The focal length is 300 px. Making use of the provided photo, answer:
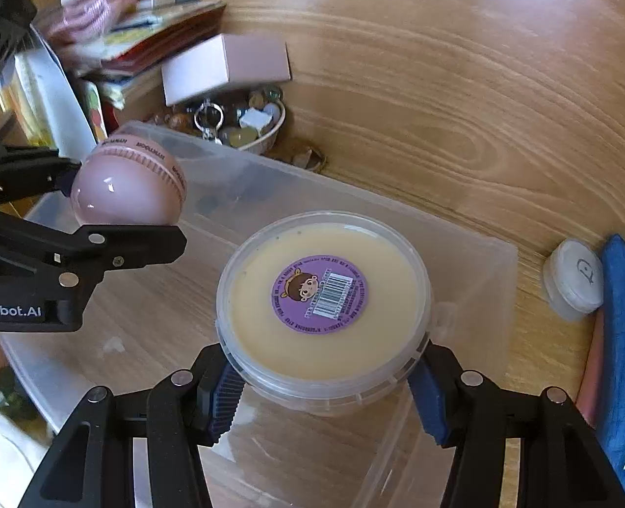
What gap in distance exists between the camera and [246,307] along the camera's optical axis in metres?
0.091

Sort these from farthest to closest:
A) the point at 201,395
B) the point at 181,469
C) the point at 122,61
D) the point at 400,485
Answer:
1. the point at 122,61
2. the point at 400,485
3. the point at 201,395
4. the point at 181,469

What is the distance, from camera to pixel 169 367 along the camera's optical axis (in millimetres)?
157

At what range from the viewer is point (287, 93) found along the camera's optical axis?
22.8 cm

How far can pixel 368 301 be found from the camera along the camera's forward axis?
88 millimetres

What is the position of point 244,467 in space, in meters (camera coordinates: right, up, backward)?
(-0.037, -0.112, -0.128)

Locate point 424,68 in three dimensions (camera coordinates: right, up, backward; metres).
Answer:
(0.074, 0.124, -0.166)

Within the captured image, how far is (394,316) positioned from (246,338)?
43 millimetres

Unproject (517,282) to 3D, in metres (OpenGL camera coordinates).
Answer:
(0.160, -0.023, -0.198)

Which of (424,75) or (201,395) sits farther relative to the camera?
(424,75)

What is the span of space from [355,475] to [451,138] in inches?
8.91

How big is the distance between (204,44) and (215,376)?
18.6 cm

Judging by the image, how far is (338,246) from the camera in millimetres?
101

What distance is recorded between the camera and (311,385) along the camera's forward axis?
2.94 inches

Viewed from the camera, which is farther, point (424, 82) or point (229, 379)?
point (424, 82)

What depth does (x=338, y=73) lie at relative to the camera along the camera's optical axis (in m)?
0.197

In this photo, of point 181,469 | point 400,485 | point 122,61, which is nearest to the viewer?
point 181,469

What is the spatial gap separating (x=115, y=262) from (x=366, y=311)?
0.097 metres

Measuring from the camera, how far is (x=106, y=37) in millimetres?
142

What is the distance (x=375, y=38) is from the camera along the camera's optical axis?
0.540ft

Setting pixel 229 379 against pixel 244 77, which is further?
pixel 244 77

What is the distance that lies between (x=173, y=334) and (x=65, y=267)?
106mm
